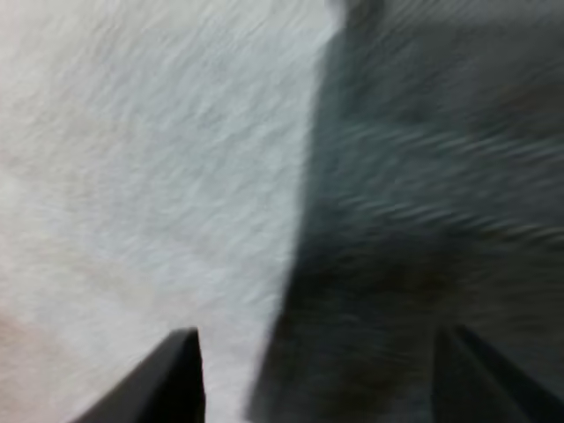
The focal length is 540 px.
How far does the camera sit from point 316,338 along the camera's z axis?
0.210 metres

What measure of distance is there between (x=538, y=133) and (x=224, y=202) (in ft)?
0.399

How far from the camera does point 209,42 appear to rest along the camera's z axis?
0.752 ft

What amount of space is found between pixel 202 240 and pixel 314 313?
0.060 meters

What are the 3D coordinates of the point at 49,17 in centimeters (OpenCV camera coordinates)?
(-12.1, -10.3, 27.4)

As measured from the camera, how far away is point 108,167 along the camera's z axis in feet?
0.842

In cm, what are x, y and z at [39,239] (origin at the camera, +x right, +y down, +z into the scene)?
(-12.8, 1.0, 27.8)

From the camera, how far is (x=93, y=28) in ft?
0.852

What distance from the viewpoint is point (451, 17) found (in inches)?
7.25

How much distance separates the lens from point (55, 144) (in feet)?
0.894

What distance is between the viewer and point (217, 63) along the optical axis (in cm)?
22.7

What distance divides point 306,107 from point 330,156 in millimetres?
22

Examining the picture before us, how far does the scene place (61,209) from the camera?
0.889ft

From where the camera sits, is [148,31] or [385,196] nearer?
[385,196]

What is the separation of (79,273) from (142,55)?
10.9 cm

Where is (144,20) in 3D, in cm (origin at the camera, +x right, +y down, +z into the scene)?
(-6.5, -9.0, 24.5)

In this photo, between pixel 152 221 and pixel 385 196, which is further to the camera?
pixel 152 221

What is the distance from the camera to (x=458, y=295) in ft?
0.610

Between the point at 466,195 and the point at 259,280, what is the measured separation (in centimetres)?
8.8

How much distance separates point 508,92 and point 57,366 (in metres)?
0.240

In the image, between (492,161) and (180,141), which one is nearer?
(492,161)
